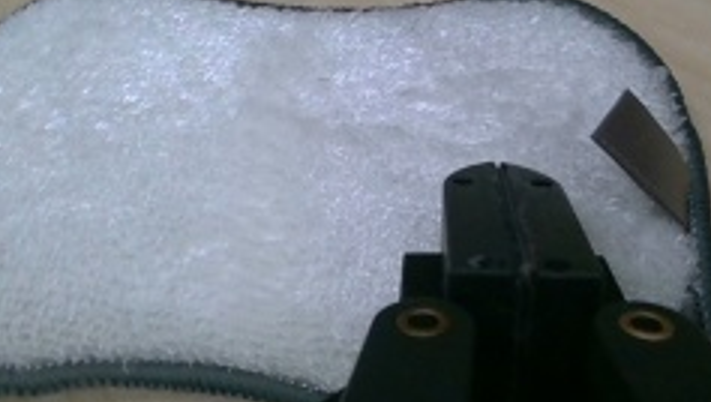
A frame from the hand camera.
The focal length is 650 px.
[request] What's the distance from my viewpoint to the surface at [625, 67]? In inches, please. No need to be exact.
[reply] Somewhere near 5 in.
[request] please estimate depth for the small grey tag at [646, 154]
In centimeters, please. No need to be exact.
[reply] Roughly 11 cm.
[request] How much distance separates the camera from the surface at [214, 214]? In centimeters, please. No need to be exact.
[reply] Depth: 13 cm.
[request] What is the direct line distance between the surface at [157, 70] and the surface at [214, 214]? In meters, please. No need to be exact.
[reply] Just about 0.04 m.
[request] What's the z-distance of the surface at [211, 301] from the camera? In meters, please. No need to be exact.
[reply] Close to 0.13 m.
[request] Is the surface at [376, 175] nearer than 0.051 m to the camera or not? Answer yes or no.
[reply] no
